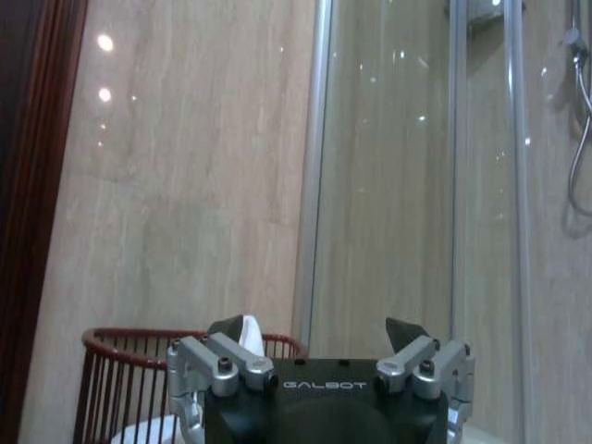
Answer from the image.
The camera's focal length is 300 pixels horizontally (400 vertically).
please estimate depth for point 290,209
In inches, please. Answer: 30.2
Find the depth of point 201,128. In inches, please. Answer: 25.6
Range to point 407,43 (inches)? Answer: 25.1
Between point 555,290 and point 92,80, which is at greater depth? Answer: point 555,290
What distance separates point 473,199 from the camera (inches)? Answer: 19.4
Can you tell if point 51,19 is more than 9.4 inches away from the camera? Answer: yes
